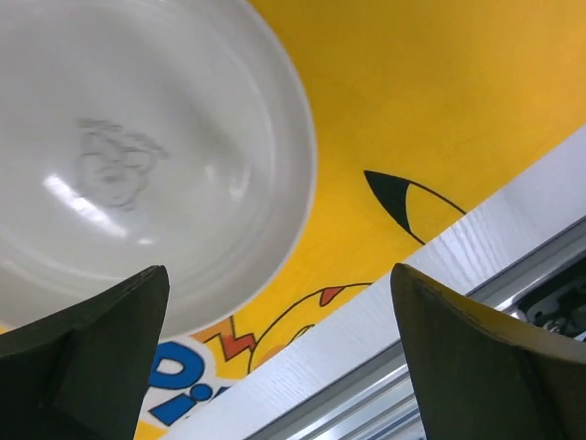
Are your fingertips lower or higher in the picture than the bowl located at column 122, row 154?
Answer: Lower
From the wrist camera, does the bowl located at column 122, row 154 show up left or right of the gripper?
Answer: Left
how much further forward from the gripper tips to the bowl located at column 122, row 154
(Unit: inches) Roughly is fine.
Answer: About 3 in
